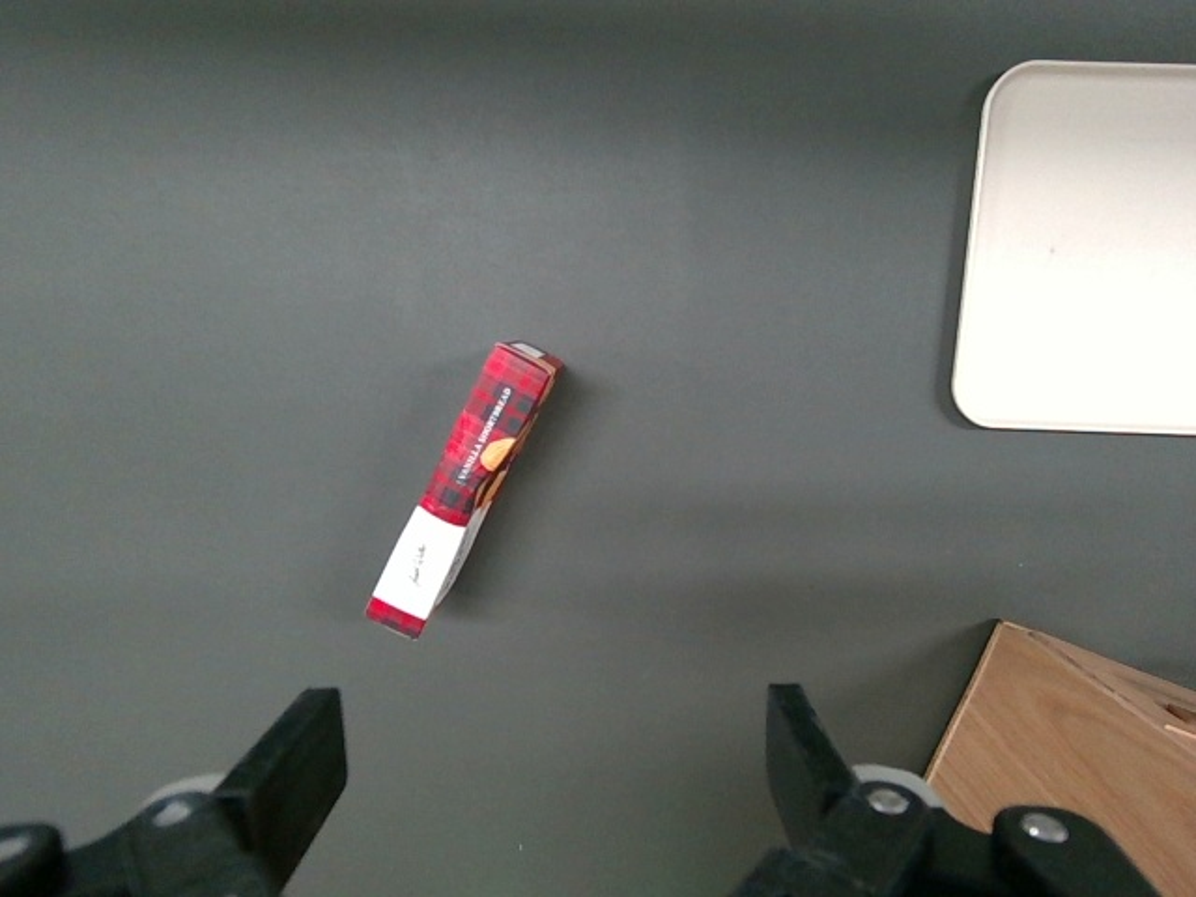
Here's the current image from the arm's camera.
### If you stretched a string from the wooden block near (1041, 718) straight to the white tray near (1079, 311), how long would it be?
Approximately 308 mm.

